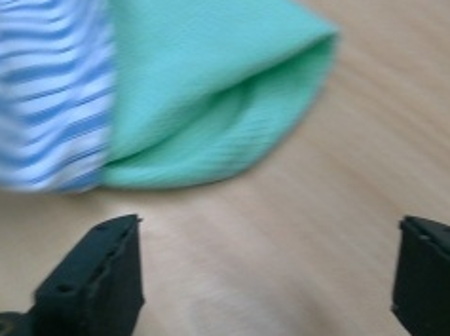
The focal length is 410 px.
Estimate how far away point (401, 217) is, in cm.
15.2
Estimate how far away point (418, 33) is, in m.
0.195
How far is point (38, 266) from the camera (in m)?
0.129
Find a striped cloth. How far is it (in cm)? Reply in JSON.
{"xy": [0, 52], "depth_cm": 14.4}
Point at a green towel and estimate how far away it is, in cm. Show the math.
Position in the image: (226, 50)
Opposite edges: (118, 88), (318, 88)
Apparent span = 318 - 118 = 200 px
Real span ~ 7.8 cm
Depth = focal length * real span / apparent span = 410 * 7.8 / 200 = 16.0 cm
